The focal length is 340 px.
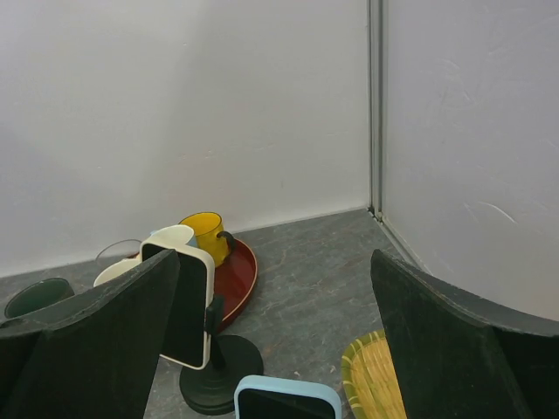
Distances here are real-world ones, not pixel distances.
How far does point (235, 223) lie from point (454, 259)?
0.469 metres

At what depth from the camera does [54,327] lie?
70mm

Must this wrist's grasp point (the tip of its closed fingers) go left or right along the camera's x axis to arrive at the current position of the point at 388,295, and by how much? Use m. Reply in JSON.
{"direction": "right", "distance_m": 0.043}

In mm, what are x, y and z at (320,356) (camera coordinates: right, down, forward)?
(58, 200, 465)

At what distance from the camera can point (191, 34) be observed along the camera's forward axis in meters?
0.614

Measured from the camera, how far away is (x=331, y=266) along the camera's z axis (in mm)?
625

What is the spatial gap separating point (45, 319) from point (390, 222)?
73.7cm

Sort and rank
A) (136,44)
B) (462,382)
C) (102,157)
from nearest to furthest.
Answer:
(462,382), (136,44), (102,157)

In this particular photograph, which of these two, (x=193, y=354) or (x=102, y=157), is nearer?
(x=193, y=354)

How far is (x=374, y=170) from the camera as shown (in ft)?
2.507

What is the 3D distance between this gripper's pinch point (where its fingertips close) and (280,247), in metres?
0.553

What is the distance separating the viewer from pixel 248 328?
52.4 centimetres

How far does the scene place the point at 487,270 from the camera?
45.1 centimetres

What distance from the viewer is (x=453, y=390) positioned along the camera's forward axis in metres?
0.080

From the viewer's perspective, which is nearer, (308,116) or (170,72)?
(170,72)

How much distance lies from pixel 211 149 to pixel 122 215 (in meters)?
0.252

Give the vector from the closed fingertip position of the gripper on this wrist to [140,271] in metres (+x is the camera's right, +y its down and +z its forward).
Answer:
(-0.045, 0.000, -0.034)

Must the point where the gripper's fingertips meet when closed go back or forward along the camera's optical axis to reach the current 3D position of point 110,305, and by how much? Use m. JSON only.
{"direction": "back", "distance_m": 0.059}

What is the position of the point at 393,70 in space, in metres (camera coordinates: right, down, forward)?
(0.211, -0.256, 0.620)

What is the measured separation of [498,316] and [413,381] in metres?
0.040

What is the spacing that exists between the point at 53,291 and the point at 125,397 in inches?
22.43

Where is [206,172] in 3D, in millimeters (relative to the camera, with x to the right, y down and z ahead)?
(-154, -82, 738)

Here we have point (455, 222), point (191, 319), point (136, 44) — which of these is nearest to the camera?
point (191, 319)

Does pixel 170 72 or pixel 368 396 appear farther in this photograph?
pixel 170 72

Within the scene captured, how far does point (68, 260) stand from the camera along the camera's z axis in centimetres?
77.2

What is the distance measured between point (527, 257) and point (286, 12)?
1.789 feet

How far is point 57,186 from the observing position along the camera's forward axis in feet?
2.324
